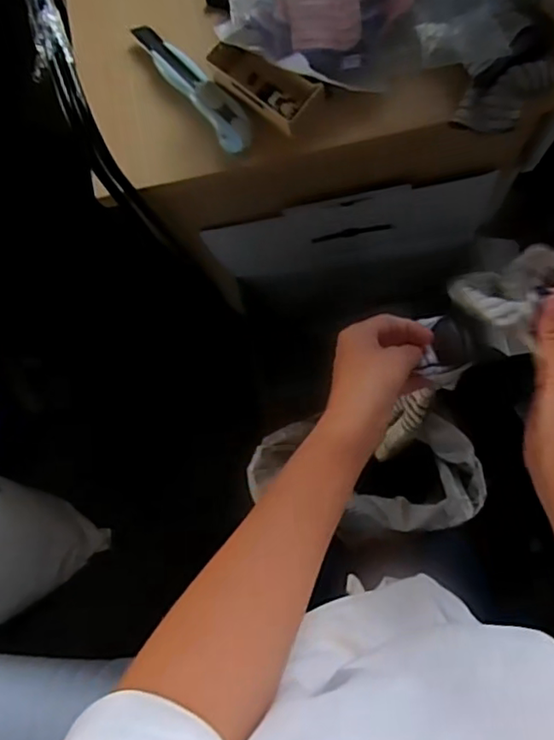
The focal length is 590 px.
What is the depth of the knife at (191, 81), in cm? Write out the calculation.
Opposite edges: (143, 25), (247, 148)
True span parallel to the image plane: about 15.7 cm
Span in pixels = sqrt((247 - 143)^2 + (148 - 25)^2) = 161 px
Distance from the camera = focal length * true span / span in pixels = 590 * 15.7 / 161 = 57.5 cm
